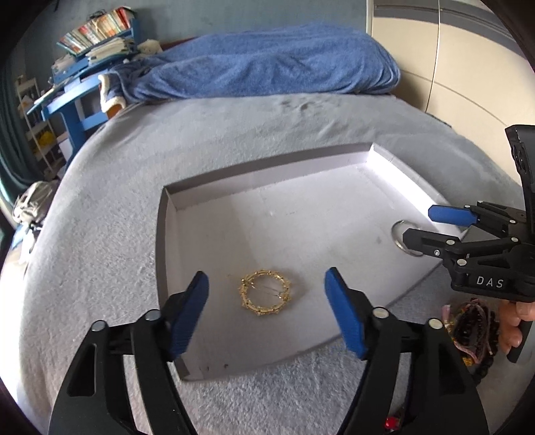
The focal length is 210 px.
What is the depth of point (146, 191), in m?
0.255
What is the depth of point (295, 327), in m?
0.135
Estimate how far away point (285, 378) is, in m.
0.109
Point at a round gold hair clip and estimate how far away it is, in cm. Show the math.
Location: (247, 283)
Opposite edges: (240, 294), (289, 289)
Apparent size = √((289 − 240)² + (294 − 289)²) = 49 px
Actual size ≈ 3.8 cm
Depth = focal length × actual size / apparent size = 210 × 3.8 / 49 = 16.3 cm
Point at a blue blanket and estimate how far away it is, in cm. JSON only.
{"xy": [316, 56], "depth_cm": 69.0}
